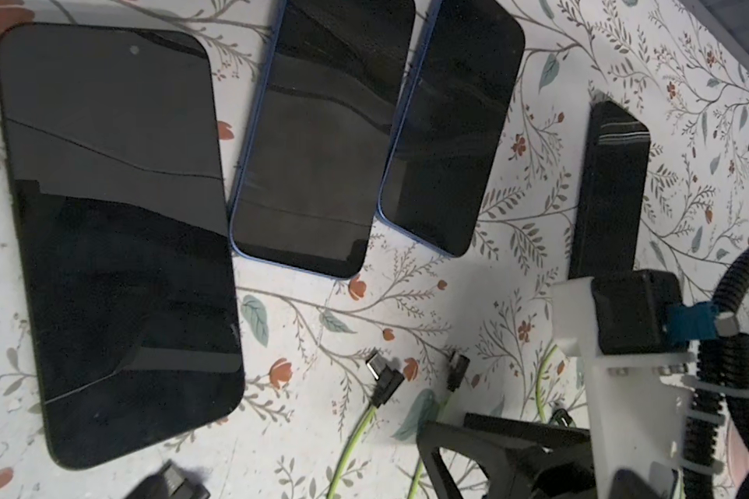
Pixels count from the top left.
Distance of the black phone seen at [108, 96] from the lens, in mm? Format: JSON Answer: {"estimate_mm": 191}
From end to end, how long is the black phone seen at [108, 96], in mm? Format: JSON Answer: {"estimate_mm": 145}
